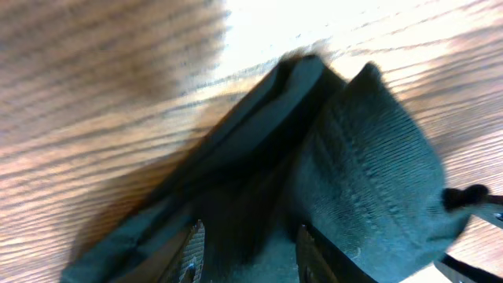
How far is the dark fabric at [317, 157] in front of your fingers, counting only the direction they point (m)? Return JSON. -> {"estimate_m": 0.017}
The dark fabric at [317, 157] — how much sideways and how much up or down to line up (m)? Return JSON. Positive means left and up. -> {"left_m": -0.026, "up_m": 0.022}
